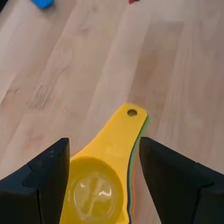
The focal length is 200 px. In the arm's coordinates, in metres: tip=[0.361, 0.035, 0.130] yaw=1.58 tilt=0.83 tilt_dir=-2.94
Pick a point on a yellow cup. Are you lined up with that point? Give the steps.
Yellow cup: pixel (95, 190)
Going straight down, the gripper lands at: (117, 174)
Gap right in the image ≈ -0.022 m
Gap up in the image ≈ -0.013 m
Image right, in the arm's axes = (cos(yaw), sin(yaw)) = (cos(1.58), sin(1.58)) = (-0.009, 1.000)
Image up, in the arm's axes = (-sin(yaw), cos(yaw)) = (-1.000, -0.009)
Move = gap right × image right + gap up × image up = -0.022 × (-0.009, 1.000) + (-0.013) × (-1.000, -0.009) = (0.013, -0.022) m
Goal = tip + move = (0.361, 0.035) + (0.013, -0.022) = (0.374, 0.013) m
Length of the move = √(0.013² + (-0.022)²) = 0.026 m
Lined up (within 0.02 m)? 0.026 ≥ 0.02, so no
